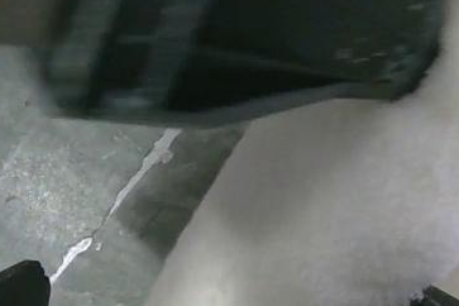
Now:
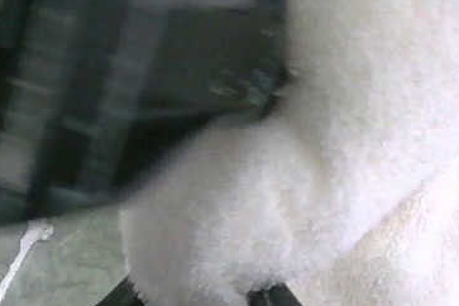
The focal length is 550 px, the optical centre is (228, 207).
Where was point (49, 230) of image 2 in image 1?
[169, 156]
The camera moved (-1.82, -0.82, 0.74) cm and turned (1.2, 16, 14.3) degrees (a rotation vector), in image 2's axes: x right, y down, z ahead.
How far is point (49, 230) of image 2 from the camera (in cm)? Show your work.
Match in image 1: (169, 156)
Lens distortion: small
Without the rotation = (169, 156) rotated by (-1.2, -16, -14.3) degrees = (-4, 202)
Shift in x = -4 − 49 = -53 px
Pixels from centre = -4 − 228 = -232 px
Depth = (focal length × move right − pixels from centre × move ahead) / shift = (550 × (-1.82) − (-232) × 0.74) / (-53) = (-1001 − (-171.68)) / (-53) = -829.32 / (-53) = 15.6 cm
